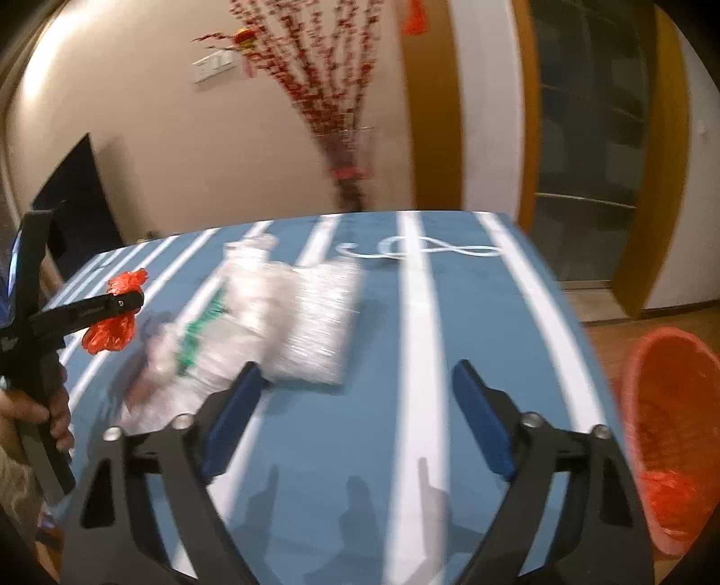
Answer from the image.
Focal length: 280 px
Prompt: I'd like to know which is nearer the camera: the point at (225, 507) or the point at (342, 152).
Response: the point at (225, 507)

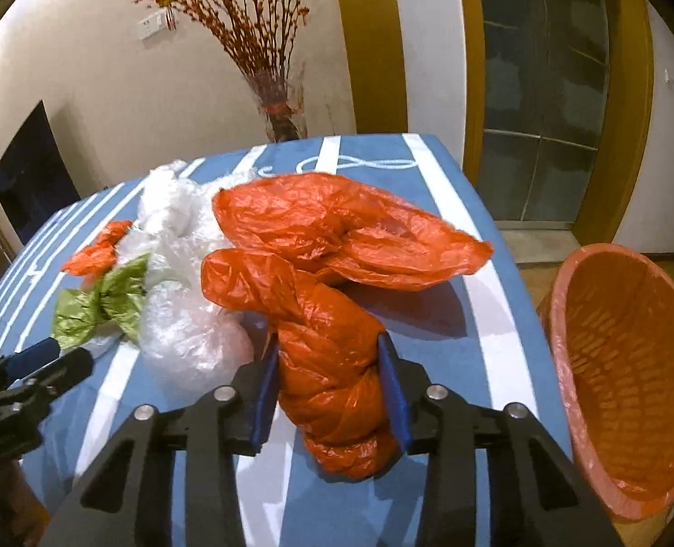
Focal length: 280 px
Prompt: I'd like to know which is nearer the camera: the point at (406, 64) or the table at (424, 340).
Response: the table at (424, 340)

